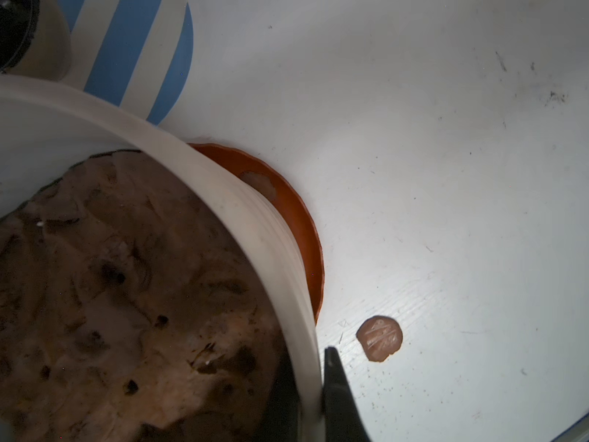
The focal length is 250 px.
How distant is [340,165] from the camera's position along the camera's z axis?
9.58 inches

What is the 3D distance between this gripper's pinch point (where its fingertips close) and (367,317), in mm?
169

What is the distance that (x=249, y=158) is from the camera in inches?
9.37

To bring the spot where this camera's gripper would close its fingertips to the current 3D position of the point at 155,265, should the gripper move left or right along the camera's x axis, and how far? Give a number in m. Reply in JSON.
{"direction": "left", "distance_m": 0.064}

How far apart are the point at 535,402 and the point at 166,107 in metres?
0.46

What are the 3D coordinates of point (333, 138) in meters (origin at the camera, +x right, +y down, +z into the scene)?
(0.039, -0.077, 0.243)

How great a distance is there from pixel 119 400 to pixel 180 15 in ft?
0.94

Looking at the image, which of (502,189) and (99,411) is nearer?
(99,411)

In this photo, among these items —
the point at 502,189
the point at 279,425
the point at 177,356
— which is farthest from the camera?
the point at 502,189

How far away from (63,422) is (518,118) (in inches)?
15.20

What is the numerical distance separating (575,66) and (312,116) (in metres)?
0.28

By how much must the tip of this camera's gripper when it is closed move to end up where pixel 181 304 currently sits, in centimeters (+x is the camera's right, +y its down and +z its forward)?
(-5.2, -1.8, 0.7)

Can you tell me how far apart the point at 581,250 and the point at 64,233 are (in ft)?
1.36

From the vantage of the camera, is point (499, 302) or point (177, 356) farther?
point (499, 302)

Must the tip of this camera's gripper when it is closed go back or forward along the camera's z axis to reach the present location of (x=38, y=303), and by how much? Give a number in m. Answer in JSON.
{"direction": "forward", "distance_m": 0.023}

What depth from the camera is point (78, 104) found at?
0.07m

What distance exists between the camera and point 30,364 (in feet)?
0.38

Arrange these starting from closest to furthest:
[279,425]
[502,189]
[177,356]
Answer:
[279,425] → [177,356] → [502,189]

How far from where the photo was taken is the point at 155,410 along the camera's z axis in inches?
3.87

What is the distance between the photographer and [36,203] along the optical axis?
0.12 meters

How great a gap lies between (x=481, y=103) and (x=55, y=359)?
357 millimetres

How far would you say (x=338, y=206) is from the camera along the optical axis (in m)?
0.24

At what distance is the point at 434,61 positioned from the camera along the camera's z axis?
0.24 m

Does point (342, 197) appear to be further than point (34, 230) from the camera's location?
Yes

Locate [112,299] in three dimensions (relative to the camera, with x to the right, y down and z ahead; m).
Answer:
(-0.074, 0.030, 0.109)

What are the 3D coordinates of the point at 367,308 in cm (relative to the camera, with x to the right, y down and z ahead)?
(7.4, 8.1, 24.5)

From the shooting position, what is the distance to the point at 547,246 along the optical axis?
236mm
